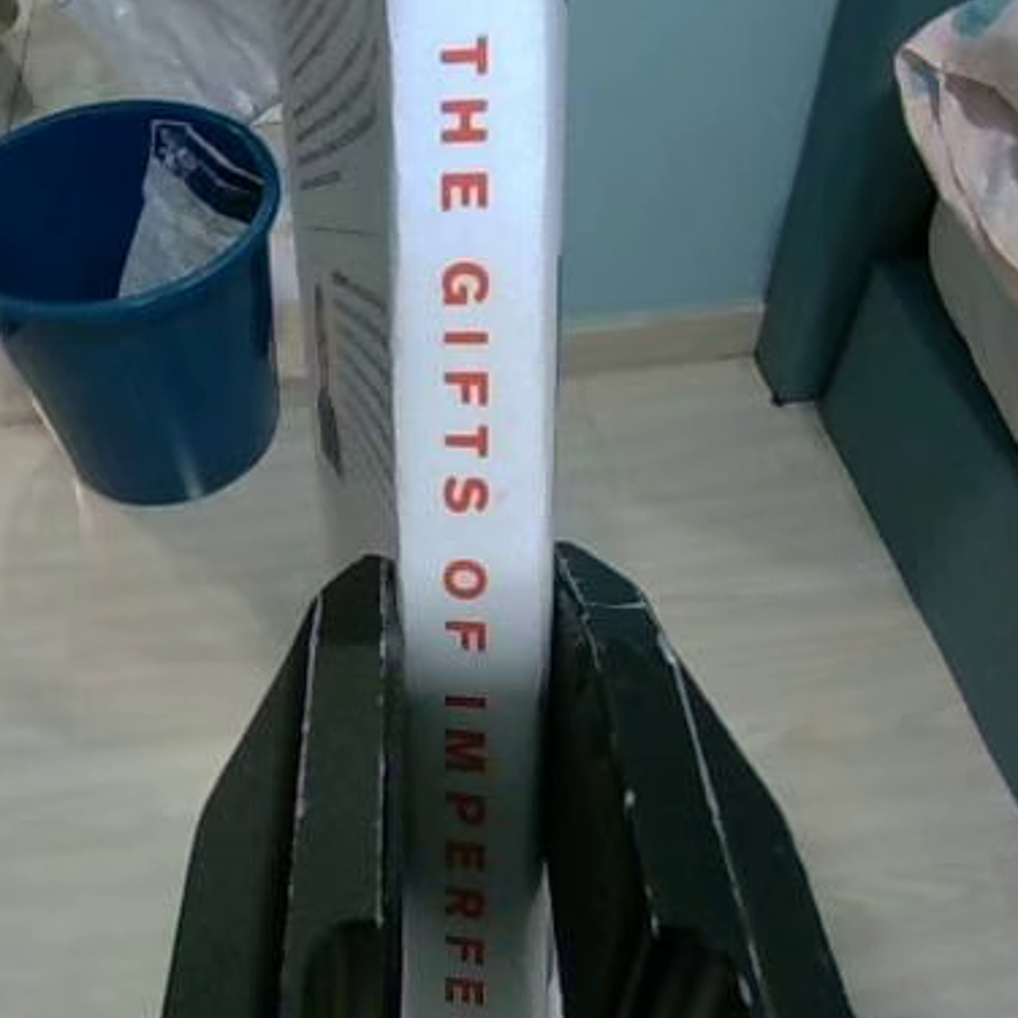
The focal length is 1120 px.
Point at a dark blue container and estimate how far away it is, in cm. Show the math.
Pixel: (153, 384)
Opposite edges: (42, 121), (264, 446)
Size in the image = √((264 - 42)² + (446 - 121)²) = 394 px
Actual size ≈ 34.4 cm
Depth = focal length × actual size / size in the image = 1120 × 34.4 / 394 = 97.8 cm
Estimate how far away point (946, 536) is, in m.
0.861
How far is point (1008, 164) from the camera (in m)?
0.680
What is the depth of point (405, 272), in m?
0.081
